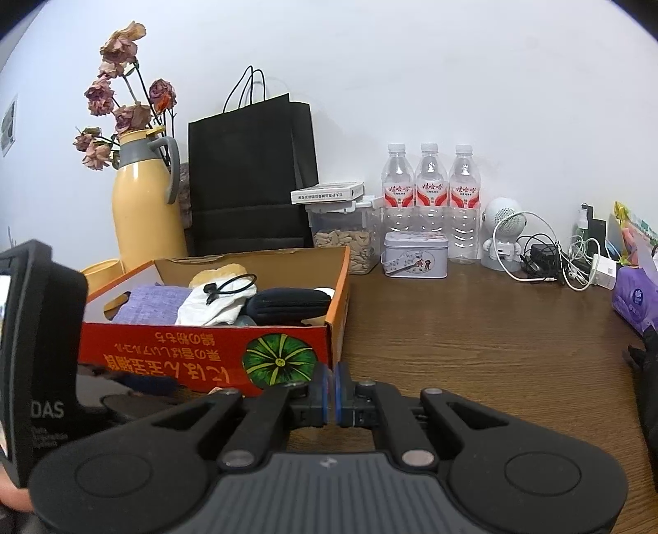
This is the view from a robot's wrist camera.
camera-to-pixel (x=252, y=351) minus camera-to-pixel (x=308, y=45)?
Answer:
-26.0 centimeters
